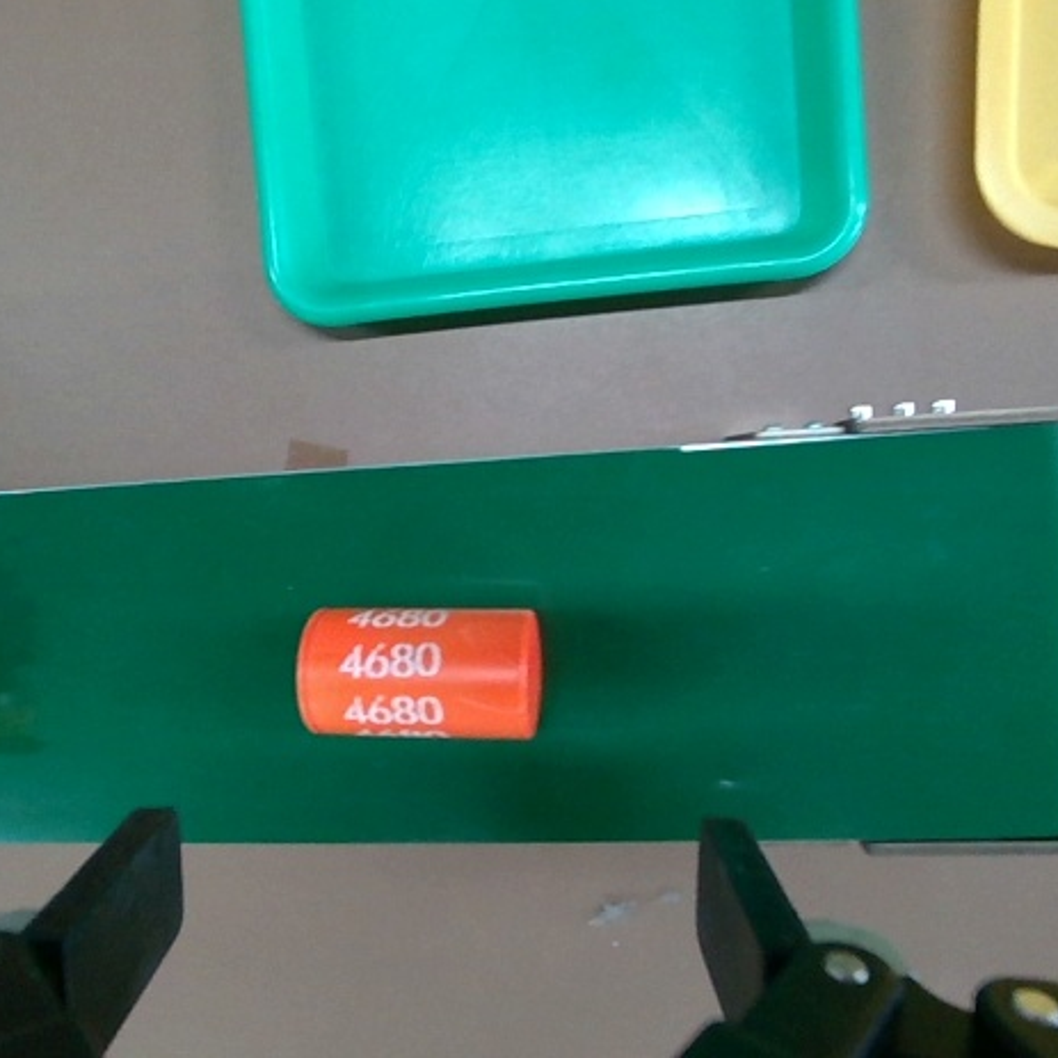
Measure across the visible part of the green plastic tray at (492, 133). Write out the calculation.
Physical span ~ 25.2 cm
Edges: (257, 146), (863, 105)
Span in pixels = sqrt((863 - 257)**2 + (146 - 105)**2) = 607 px
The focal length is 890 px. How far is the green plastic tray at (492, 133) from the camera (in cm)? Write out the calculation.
Distance from the camera = focal length * physical span / span in pixels = 890 * 25.2 / 607 = 36.9 cm
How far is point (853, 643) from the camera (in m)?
0.321
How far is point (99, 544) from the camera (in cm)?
35.8
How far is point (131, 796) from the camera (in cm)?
36.5
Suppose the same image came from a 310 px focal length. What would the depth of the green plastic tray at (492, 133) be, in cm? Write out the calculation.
Distance from the camera = focal length * physical span / span in pixels = 310 * 25.2 / 607 = 12.9 cm
